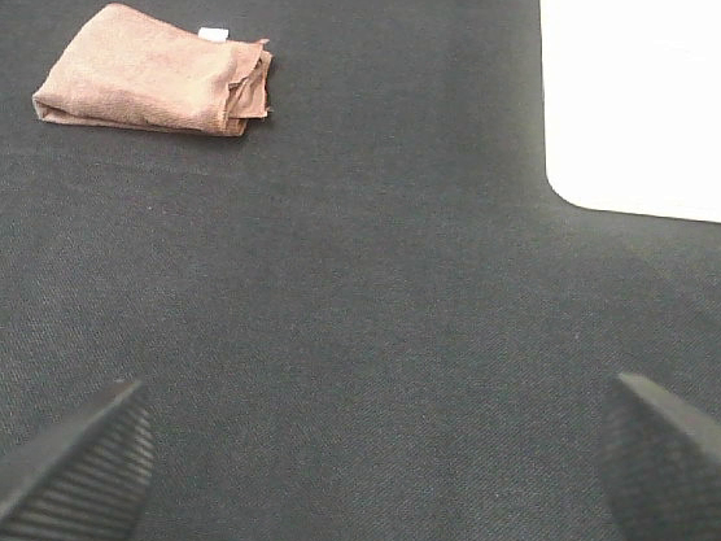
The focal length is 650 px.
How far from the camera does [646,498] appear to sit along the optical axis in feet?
0.34

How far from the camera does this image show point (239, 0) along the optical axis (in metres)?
0.65

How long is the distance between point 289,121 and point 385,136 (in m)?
0.08

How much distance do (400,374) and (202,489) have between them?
0.13 metres

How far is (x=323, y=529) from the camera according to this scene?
1.113 ft

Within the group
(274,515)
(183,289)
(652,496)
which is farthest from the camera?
(183,289)

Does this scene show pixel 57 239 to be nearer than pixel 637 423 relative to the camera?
No

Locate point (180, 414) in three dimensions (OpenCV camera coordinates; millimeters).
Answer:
(-103, 82, 377)

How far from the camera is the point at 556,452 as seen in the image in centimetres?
36.6

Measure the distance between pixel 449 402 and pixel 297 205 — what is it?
18.6 centimetres

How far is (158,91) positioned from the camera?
0.52 metres

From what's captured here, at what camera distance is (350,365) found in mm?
398

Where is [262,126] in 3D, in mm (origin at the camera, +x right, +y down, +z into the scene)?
(-80, -118, 531)

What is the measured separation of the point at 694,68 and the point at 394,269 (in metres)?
0.22

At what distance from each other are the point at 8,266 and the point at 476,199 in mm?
328

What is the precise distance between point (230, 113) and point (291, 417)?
26.1 centimetres

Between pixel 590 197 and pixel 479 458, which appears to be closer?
pixel 479 458

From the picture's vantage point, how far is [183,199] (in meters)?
0.48

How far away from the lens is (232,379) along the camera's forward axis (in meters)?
0.39

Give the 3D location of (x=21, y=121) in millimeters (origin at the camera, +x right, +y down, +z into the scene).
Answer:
(-271, -120, 528)

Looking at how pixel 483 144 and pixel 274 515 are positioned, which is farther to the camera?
pixel 483 144

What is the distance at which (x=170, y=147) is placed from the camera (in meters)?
0.51

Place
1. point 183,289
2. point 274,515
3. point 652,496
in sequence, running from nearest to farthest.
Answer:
point 652,496, point 274,515, point 183,289
